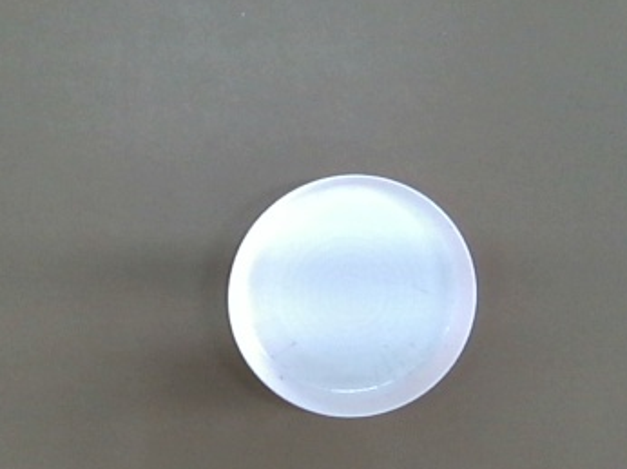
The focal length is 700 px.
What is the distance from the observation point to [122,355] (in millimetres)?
537

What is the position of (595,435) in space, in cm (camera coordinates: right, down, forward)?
(22.5, 16.2, 57.7)

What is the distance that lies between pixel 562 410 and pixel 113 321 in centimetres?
36.2

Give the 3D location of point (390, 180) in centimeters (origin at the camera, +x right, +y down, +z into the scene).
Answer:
(5.7, -4.1, 53.8)

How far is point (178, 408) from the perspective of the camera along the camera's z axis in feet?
1.792

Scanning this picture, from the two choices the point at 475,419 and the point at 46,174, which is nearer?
the point at 46,174

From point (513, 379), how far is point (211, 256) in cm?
25.7

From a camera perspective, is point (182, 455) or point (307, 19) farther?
point (182, 455)

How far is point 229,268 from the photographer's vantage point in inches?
21.11

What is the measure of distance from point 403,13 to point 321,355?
264 mm

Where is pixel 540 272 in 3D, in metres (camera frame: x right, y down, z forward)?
(0.174, 0.030, 0.556)

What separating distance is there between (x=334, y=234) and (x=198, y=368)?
0.149 metres

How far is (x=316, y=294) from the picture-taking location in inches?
21.31

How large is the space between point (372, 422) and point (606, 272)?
0.215 meters

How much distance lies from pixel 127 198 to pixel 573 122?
339mm

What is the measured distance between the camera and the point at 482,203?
1.790 feet

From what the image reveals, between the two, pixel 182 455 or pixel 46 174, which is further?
pixel 182 455

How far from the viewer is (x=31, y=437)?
1.770 feet

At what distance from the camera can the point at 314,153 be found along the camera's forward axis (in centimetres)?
53.0

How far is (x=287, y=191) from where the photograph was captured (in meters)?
0.533

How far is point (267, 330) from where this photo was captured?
1.768 feet
